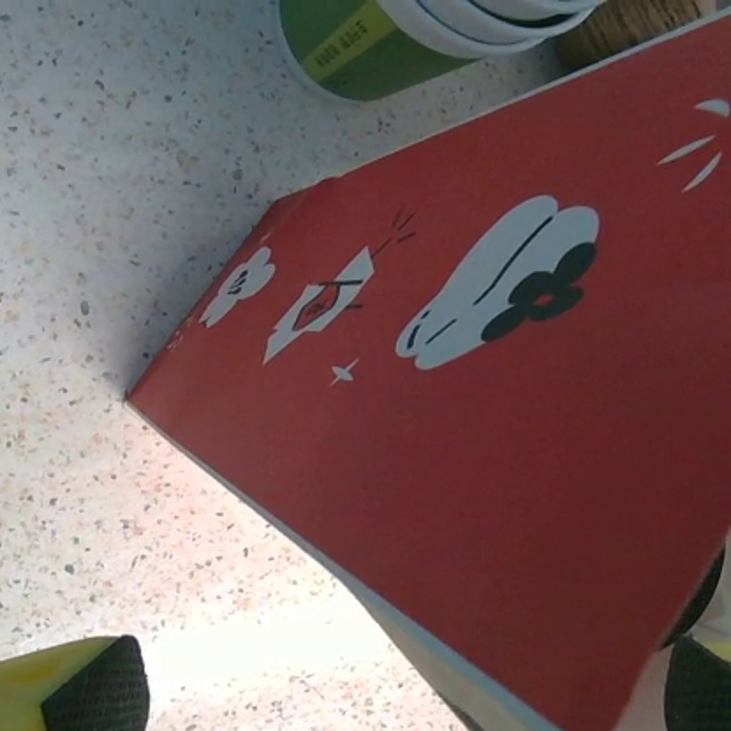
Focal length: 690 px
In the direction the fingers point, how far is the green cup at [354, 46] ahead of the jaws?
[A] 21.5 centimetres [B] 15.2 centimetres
A

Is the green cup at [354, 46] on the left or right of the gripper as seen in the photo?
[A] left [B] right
A

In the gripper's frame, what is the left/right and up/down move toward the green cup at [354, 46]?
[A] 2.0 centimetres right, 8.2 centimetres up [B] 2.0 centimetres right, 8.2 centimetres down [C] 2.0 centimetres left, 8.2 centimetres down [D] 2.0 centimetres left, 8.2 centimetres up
D

